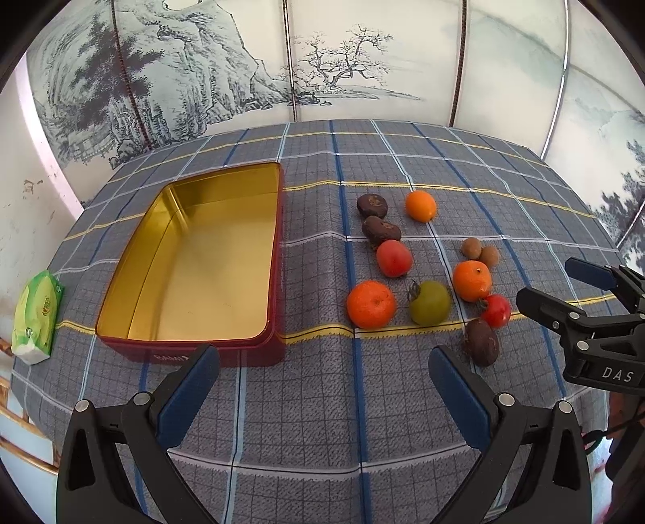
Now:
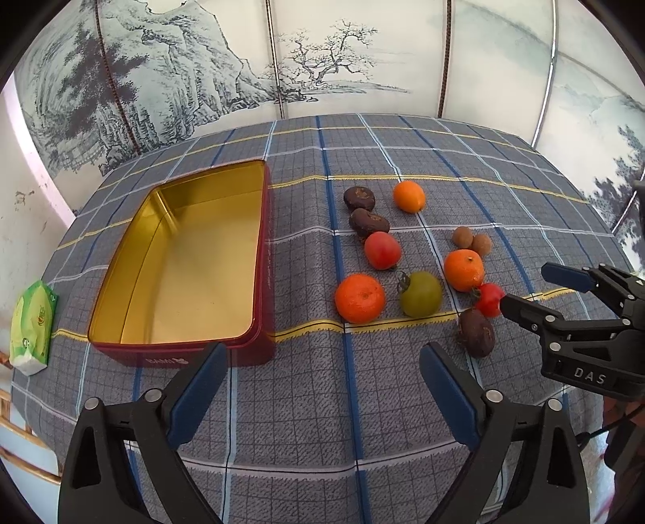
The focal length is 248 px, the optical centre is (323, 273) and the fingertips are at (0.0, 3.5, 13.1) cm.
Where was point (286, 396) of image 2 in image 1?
[295, 398]
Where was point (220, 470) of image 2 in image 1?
[225, 468]
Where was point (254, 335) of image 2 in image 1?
[268, 337]
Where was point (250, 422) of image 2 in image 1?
[258, 422]
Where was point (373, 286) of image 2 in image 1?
[384, 294]
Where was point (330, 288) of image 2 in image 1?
[342, 293]
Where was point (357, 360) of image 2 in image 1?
[366, 365]
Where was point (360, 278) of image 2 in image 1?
[372, 285]
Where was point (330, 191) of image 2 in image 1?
[343, 197]
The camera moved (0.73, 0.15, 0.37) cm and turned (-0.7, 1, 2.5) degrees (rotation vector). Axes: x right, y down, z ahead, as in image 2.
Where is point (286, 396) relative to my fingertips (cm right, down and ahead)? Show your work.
Same point in image 1: (295, 398)
Lens distortion: too large to triangulate
Estimated depth ≈ 15.9 cm
Right of the camera ≈ -2.6 cm
Down from the camera ≈ 8.8 cm
From the fingertips = (right, down, depth) − fingertips = (-2.6, 8.8, 15.9) − (0.0, 3.5, 13.1) = (-2.6, 5.3, 2.8) cm
Between the fingers? no
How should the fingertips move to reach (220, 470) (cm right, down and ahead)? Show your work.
Same point in image 1: (225, 468)
Lens distortion: too large to triangulate
Estimated depth ≈ 12.3 cm
Right of the camera ≈ -7.4 cm
Down from the camera ≈ 14.1 cm
From the fingertips = (right, down, depth) − fingertips = (-7.4, 14.1, 12.3) − (0.0, 3.5, 13.1) = (-7.4, 10.6, -0.8) cm
Between the fingers? no
